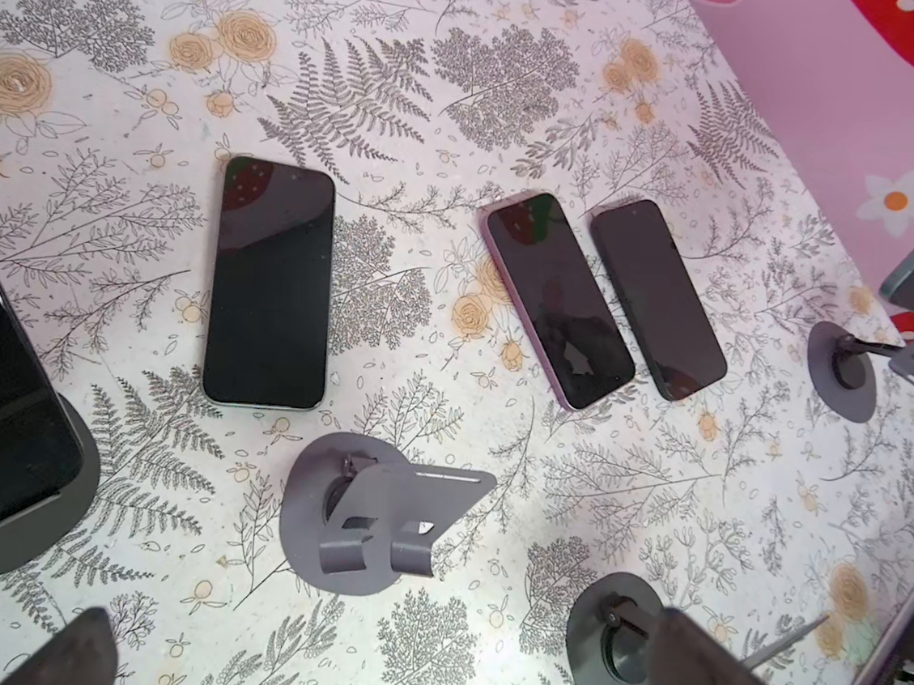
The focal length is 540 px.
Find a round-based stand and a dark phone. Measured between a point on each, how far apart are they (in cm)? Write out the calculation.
Round-based stand: pixel (605, 648), depth: about 33.2 cm
Dark phone: pixel (265, 360), depth: about 30.7 cm
Difference across the image: about 26.2 cm
Depth difference = 33.2 - 30.7 = 2.5 cm
Total distance = sqrt(difference across the image^2 + depth difference^2) = sqrt(26.2^2 + 2.5^2) = 26.3 cm
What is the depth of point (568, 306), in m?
0.382
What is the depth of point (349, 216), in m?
0.357
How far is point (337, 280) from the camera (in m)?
0.344
